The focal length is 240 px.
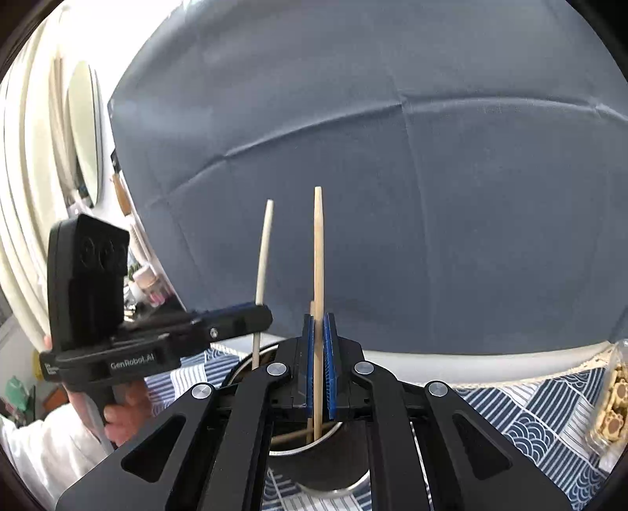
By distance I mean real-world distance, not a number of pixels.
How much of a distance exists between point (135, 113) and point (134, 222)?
10.44 inches

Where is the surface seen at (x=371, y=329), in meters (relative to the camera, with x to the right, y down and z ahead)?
(0.078, 0.092, 0.311)

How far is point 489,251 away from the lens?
0.19 metres

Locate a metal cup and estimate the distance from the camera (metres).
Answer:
(329, 467), 0.126 metres

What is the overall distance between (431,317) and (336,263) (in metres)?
0.13

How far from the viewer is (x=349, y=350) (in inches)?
3.74

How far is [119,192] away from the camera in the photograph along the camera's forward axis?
0.43 m

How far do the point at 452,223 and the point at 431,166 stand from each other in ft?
0.19

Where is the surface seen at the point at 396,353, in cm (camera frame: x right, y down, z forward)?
(12.0, 13.4, 31.8)

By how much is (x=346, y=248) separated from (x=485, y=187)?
15.7 cm

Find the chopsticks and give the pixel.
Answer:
(319, 275)

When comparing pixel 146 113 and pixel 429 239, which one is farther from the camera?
pixel 146 113

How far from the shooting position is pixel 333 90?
0.584 ft

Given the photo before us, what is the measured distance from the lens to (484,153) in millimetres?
149

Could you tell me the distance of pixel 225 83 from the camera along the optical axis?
0.21 meters

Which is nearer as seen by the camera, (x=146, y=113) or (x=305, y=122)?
(x=305, y=122)

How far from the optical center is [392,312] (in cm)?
28.1

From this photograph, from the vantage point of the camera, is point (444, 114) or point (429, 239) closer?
point (444, 114)

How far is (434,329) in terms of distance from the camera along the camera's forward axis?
0.875 feet
